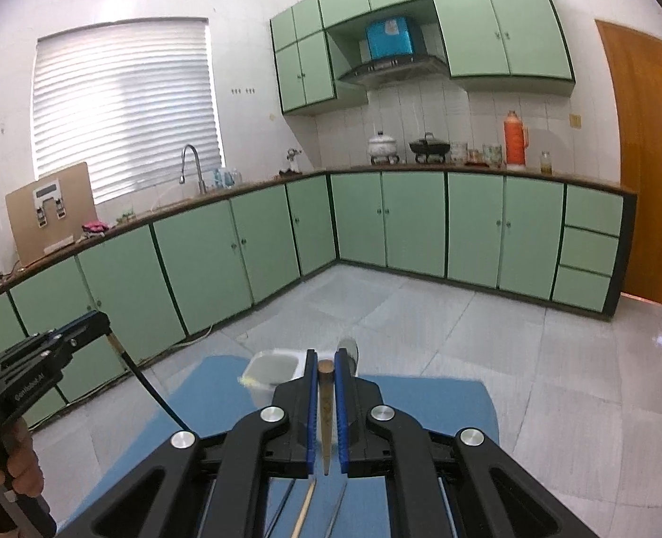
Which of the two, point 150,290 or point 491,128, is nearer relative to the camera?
point 150,290

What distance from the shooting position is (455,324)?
56.71 inches

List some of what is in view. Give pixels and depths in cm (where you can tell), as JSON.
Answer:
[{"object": "mat", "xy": [443, 406], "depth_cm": 41.1}, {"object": "black chopstick", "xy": [151, 387]}, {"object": "brown wooden chopstick", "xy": [325, 420]}, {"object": "light wooden chopstick", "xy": [297, 528], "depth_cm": 24.2}, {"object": "clear plastic container", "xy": [273, 370]}]

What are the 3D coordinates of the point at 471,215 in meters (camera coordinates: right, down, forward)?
(0.842, -0.328, 1.576)

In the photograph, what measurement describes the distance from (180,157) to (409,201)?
1.635m

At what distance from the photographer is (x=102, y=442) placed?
80.8cm

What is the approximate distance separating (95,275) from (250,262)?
95.6 centimetres

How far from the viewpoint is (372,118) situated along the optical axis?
232.2 cm

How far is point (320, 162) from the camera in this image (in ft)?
9.334

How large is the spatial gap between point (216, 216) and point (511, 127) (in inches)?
69.27

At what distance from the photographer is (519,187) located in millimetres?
1309

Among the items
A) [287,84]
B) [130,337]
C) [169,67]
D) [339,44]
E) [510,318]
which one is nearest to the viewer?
[130,337]

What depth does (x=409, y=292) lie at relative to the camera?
1849 mm

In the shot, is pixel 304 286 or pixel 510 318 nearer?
pixel 510 318

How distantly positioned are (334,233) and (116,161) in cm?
176.8

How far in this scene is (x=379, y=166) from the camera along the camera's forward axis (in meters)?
1.918

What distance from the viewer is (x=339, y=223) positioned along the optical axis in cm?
231.1

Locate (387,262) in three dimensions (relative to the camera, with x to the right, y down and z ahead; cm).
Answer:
(42.1, -5.2, 213.5)
